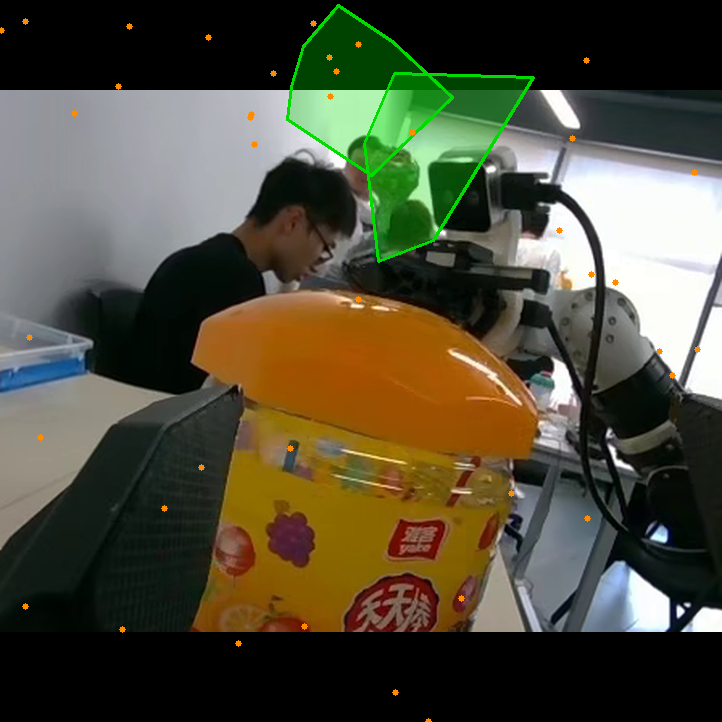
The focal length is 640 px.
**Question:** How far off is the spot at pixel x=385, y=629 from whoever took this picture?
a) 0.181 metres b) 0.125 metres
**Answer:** a) 0.181 metres

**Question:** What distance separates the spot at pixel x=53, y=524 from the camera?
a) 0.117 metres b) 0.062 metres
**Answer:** b) 0.062 metres

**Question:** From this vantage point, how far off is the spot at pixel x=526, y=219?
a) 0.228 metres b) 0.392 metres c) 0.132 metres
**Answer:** b) 0.392 metres

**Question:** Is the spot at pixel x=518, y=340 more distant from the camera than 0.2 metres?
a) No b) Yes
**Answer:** b) Yes

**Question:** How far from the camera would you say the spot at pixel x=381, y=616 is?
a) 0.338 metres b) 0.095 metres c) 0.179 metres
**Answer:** c) 0.179 metres

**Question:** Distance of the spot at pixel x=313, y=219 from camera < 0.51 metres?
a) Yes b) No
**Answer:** b) No

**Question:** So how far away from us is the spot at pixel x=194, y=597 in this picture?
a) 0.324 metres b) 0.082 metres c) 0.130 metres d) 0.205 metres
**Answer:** b) 0.082 metres

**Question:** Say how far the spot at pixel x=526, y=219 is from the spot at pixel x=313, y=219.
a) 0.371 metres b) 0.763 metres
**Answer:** b) 0.763 metres

